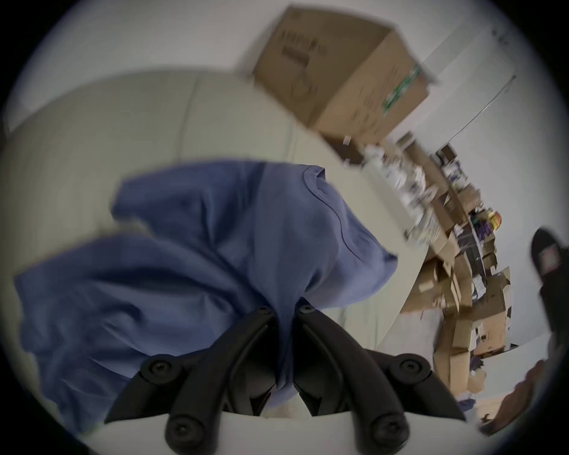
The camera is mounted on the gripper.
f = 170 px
Looking at this photo, what's the depth of the point at x=219, y=344? (in metres) Round it.

0.06 meters

Looking at this photo, what's the depth of the point at x=404, y=149? (in metres) Round it.

1.12 meters

Looking at this photo, what's the depth of the point at x=203, y=129? (in metres) Round it.

0.31 meters

Looking at this photo, what's the depth of the point at x=185, y=231? (in metres) Round it.

0.18 meters

Looking at this photo, what's the depth of the point at x=175, y=140? (in metres) Round it.

0.27 meters

Looking at this photo, what's the depth of the point at x=338, y=154? (in metres) Round it.

0.54 meters

Give me the depth of the point at x=337, y=148. (in metres) Round it.

0.57 meters

